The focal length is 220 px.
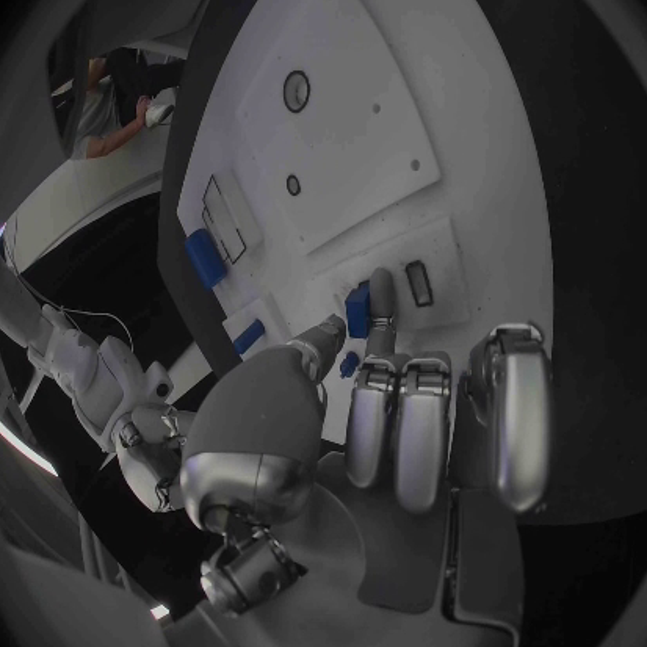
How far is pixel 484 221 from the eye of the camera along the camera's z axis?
83mm

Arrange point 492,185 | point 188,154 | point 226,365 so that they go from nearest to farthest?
point 492,185, point 188,154, point 226,365

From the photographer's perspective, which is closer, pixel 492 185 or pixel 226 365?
pixel 492 185

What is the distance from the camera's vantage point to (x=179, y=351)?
1510 millimetres

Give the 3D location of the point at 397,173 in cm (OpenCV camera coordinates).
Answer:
(3.6, -6.1, 9.3)

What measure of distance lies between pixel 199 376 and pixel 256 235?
181.4cm

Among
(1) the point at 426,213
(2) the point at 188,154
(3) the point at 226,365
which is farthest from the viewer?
(3) the point at 226,365

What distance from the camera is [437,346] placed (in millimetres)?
133

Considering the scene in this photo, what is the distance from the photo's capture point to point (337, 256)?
15.0cm

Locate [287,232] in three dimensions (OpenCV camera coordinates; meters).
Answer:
(-0.030, -0.060, 0.168)

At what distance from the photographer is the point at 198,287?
0.372 metres

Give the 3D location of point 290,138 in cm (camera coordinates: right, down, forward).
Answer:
(-2.2, -9.5, 11.7)

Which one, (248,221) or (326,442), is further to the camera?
(326,442)

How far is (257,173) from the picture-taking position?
157mm

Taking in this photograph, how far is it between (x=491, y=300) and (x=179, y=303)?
675 mm

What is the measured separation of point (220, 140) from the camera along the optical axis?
0.164 metres

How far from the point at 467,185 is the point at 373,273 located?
0.066 m

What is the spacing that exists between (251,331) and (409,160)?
7.88 inches

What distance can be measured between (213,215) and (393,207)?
0.178m

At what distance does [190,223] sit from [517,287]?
36.9cm

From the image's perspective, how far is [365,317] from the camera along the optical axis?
0.409 ft

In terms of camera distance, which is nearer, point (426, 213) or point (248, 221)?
point (426, 213)

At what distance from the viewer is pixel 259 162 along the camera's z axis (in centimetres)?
14.0
